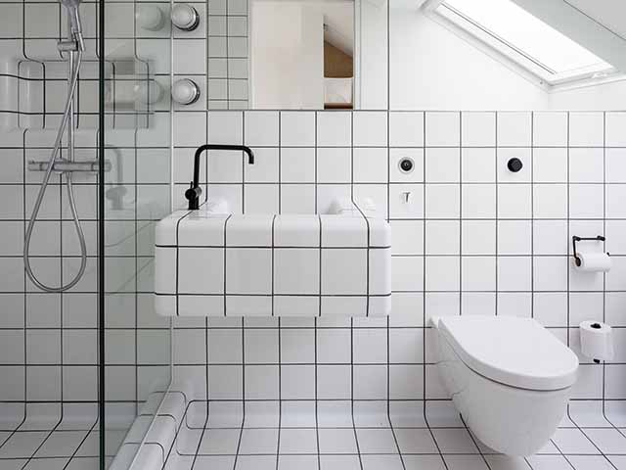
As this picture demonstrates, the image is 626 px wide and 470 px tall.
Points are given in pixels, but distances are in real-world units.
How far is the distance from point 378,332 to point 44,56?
1.52 metres

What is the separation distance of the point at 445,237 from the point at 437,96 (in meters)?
0.55

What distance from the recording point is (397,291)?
2.36m

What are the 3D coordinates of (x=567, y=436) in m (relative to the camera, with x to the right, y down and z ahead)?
(0.96, 0.76, 2.22)

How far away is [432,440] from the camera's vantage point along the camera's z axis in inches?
86.4

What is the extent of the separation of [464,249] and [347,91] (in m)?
0.77

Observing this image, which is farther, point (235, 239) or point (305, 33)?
point (305, 33)

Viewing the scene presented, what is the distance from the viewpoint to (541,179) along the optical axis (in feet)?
7.66

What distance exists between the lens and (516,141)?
2.33 meters

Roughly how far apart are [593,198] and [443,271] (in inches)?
26.0

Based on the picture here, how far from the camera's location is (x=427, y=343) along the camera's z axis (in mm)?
2375

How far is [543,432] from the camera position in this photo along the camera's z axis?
172 centimetres

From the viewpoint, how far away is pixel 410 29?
2.32 metres

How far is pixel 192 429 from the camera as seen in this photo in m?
2.27

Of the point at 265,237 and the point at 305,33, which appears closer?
the point at 265,237

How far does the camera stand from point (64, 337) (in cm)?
160

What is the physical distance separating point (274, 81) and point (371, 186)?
0.55 metres

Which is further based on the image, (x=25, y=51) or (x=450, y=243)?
(x=450, y=243)

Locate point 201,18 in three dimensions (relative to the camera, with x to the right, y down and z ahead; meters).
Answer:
(-0.43, -0.84, 2.29)

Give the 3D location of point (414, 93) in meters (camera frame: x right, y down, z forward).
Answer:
(0.40, -0.56, 2.32)

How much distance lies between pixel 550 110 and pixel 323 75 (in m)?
0.90
